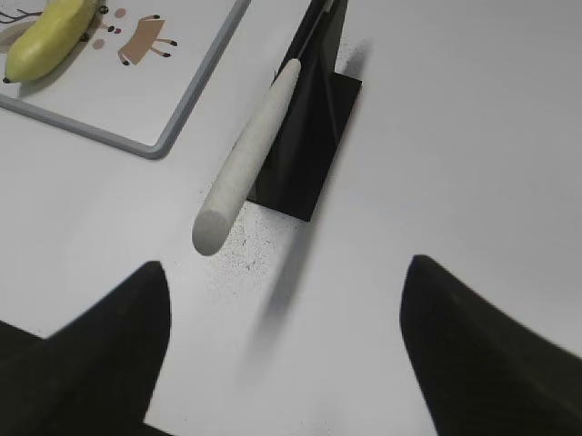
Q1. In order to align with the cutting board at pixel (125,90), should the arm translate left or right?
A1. left

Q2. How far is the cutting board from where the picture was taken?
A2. 42.0 cm

